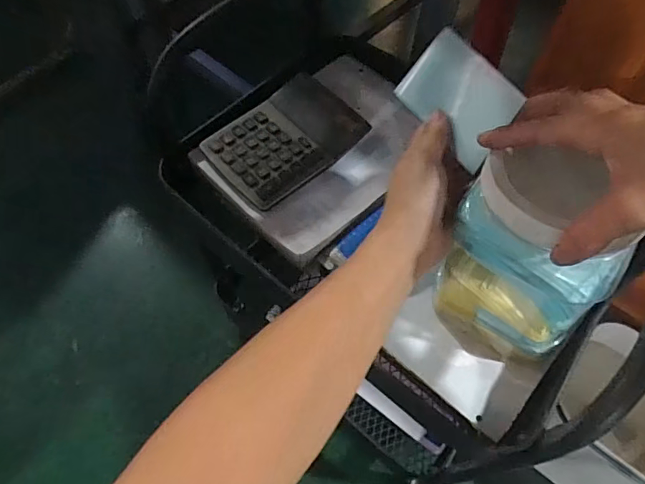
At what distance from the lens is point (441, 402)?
1.236ft

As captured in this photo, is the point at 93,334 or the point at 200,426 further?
the point at 93,334

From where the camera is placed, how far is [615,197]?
0.744 feet

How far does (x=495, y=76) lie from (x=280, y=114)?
227mm

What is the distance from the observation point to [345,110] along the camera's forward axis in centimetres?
47.9

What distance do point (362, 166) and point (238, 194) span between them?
12.5 centimetres

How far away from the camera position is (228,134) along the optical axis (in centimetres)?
46.8

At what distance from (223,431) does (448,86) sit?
0.279 m

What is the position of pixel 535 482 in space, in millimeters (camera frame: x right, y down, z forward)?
(315, 355, 700)

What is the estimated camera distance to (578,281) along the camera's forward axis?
0.323 metres

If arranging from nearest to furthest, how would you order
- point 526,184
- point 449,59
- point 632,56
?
point 526,184
point 449,59
point 632,56

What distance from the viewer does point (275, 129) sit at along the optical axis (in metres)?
0.473

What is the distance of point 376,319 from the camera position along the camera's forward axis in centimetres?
29.2

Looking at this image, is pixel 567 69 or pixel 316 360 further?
pixel 567 69

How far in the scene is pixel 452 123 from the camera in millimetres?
354

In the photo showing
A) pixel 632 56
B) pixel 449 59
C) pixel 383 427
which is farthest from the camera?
pixel 383 427

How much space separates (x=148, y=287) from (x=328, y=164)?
1.695 ft

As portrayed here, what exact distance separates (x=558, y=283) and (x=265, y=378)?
21.2 cm

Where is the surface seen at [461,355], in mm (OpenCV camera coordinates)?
(118, 96, 403)

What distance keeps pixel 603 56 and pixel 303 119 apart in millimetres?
273

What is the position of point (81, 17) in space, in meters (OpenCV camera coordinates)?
(-0.584, -0.543, 1.148)

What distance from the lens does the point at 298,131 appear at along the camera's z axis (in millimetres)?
473

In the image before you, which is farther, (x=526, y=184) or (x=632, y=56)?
(x=632, y=56)
